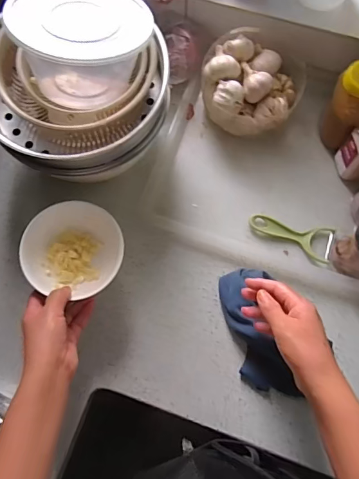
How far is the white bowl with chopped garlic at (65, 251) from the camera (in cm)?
54.2
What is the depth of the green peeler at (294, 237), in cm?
62.6
